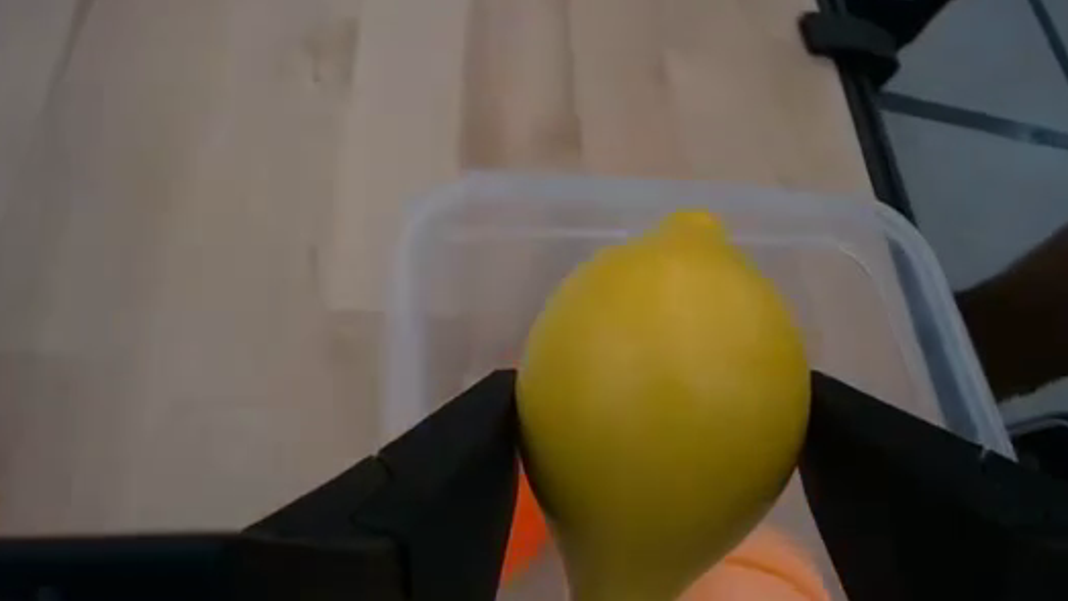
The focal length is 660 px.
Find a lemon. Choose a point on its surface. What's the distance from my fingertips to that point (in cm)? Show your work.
Where the fingertips would meet: at (660, 409), depth ≈ 11.0 cm
Lemon: at (664, 385), depth ≈ 8.6 cm
Forward = object depth - fingertip depth = 8.6 - 11.0 = -2.4 cm
Right of the fingertips ≈ -0.2 cm
Down from the fingertips ≈ -0.7 cm
Distance = √(forward² + right² + down²) = √((-2.4)² + (-0.2)² + (-0.7)²) = 2.5 cm
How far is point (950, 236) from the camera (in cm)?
155.8
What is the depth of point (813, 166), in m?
0.33
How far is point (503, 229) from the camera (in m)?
0.26
